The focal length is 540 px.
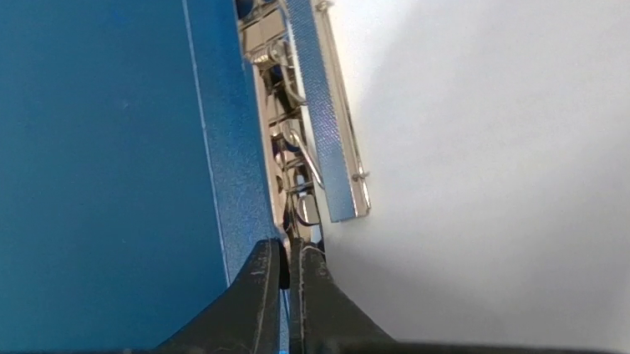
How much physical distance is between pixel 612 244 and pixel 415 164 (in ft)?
0.143

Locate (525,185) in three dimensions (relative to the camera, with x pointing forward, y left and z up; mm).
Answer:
(117, -45, -2)

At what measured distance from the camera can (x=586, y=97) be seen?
11.2 cm

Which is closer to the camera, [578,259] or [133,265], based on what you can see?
[578,259]

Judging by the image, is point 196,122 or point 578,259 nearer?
point 578,259

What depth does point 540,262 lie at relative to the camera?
0.114 metres

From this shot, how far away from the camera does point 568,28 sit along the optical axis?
115 millimetres

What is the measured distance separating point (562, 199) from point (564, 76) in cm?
2.6

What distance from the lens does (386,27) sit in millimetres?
135

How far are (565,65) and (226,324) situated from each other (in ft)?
0.282

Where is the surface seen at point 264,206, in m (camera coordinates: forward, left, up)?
(0.146, 0.014, -0.008)

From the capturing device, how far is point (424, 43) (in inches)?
5.11

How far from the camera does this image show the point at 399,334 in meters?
0.129

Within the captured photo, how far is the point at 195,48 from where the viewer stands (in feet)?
0.525

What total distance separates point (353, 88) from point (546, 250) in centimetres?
5.9

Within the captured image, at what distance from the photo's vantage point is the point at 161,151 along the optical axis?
0.149m

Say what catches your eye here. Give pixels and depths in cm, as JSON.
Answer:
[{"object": "metal clip", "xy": [322, 109], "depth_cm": 13.7}]
